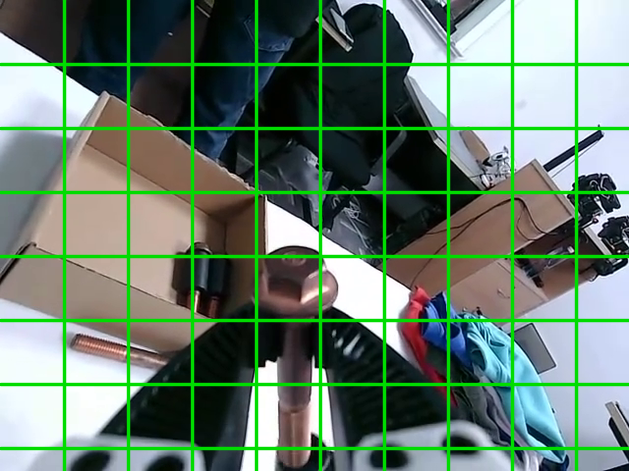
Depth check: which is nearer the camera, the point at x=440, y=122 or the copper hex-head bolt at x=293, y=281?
The copper hex-head bolt at x=293, y=281.
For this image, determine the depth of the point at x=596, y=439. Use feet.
7.9 feet.
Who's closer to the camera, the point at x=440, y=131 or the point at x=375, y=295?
The point at x=375, y=295.
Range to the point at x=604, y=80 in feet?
7.4 feet.
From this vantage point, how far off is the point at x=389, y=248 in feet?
7.4 feet.
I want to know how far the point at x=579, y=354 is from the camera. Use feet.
8.2 feet.
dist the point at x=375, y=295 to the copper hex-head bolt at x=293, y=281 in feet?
1.6 feet.
